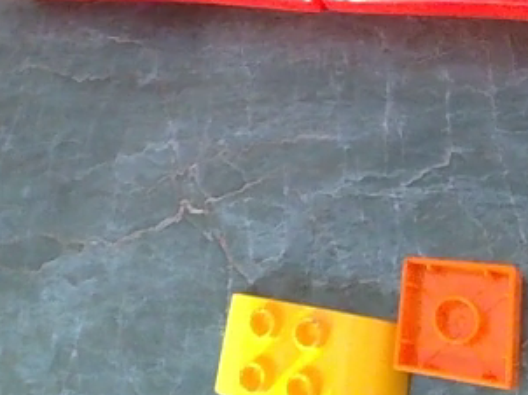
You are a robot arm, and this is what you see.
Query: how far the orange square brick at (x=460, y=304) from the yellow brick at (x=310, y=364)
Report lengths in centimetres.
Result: approximately 4.7 cm
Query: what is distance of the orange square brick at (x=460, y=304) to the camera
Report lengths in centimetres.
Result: approximately 19.4 cm
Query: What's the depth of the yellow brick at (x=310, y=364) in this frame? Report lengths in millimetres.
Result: approximately 201 mm
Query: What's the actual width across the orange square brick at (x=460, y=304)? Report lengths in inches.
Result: approximately 1.3 in
